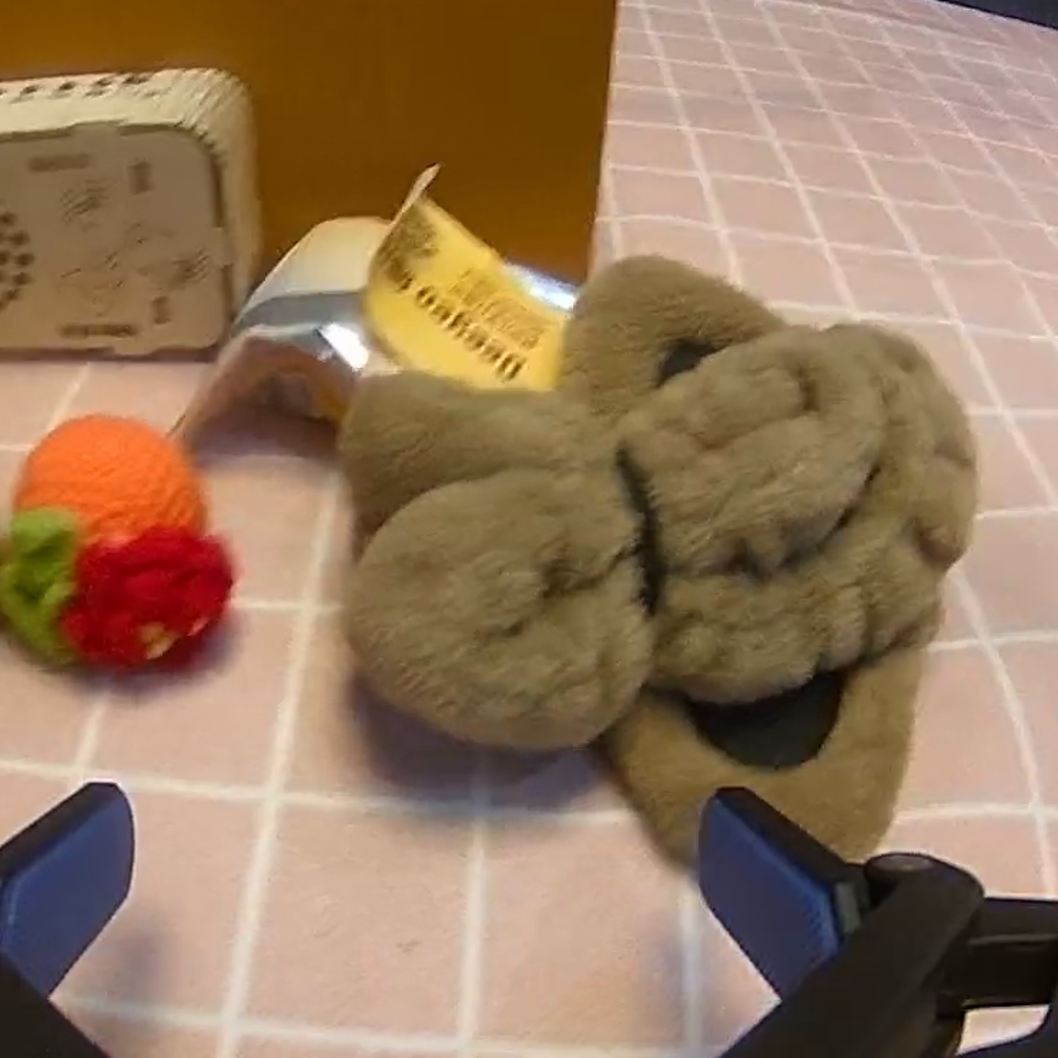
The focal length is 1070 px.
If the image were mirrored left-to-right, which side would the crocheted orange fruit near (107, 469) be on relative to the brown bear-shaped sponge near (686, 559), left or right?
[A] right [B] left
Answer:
[A] right
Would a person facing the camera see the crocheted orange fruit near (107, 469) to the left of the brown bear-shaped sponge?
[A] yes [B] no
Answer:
[B] no
